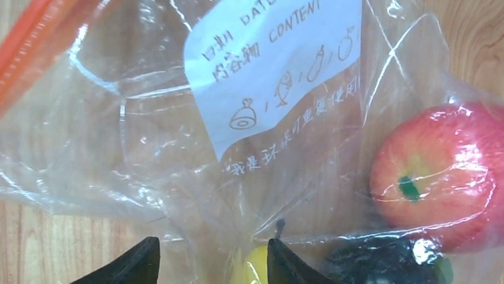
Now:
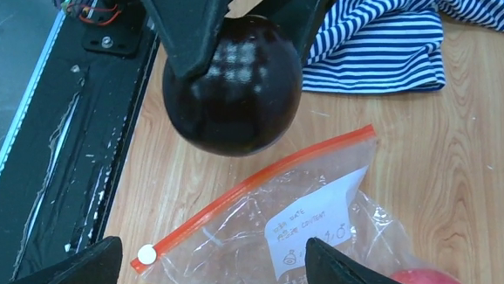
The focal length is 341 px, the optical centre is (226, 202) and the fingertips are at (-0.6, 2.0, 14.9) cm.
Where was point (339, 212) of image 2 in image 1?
[346, 1]
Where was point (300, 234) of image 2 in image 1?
[266, 60]
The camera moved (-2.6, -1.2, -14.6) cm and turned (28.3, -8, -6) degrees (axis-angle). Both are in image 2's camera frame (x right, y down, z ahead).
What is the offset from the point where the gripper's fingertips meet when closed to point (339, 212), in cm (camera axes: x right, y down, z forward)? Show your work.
Same point in image 1: (346, 1)
Lens distortion: small
Without the rotation = (346, 1) rotated by (-28.3, 8, 6) degrees = (393, 198)
Disparity in x = 393 − 339 = 54 px
Pixels from centre = 393 − 226 = 167 px
Depth = (focal length × move right − pixels from centre × move ahead) ÷ disparity = (341 × (-2.6) − 167 × (-14.6)) ÷ 54 = (-886.6 − (-2438.2)) ÷ 54 = 1551.6 ÷ 54 = 28.7 cm
Right of the camera = (x − centre x) × depth ÷ focal length = (339 − 226) × 28.7 ÷ 341 = 9.5 cm
Down from the camera = (y − centre y) × depth ÷ focal length = (212 − 202) × 28.7 ÷ 341 = 0.8 cm
Offset = (right, down, depth) − fingertips = (9.5, 0.8, 28.7) − (-0.6, 2.0, 14.9) = (10.1, -1.2, 13.8) cm
Between the fingers? no
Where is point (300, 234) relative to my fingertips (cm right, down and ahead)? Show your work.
Same point in image 1: (266, 60)
Lens distortion: small
Without the rotation = (266, 60) rotated by (-28.3, 8, 6) degrees = (317, 242)
Disparity in x = 317 − 300 = 17 px
Pixels from centre = 317 − 226 = 91 px
Depth = (focal length × move right − pixels from centre × move ahead) ÷ disparity = (341 × (-2.6) − 91 × (-14.6)) ÷ 17 = (-886.6 − (-1328.6)) ÷ 17 = 442 ÷ 17 = 26.0 cm
Right of the camera = (x − centre x) × depth ÷ focal length = (300 − 226) × 26.0 ÷ 341 = 5.6 cm
Down from the camera = (y − centre y) × depth ÷ focal length = (234 − 202) × 26.0 ÷ 341 = 2.4 cm
Offset = (right, down, depth) − fingertips = (5.6, 2.4, 26.0) − (-0.6, 2.0, 14.9) = (6.2, 0.4, 11.1) cm
Between the fingers? no
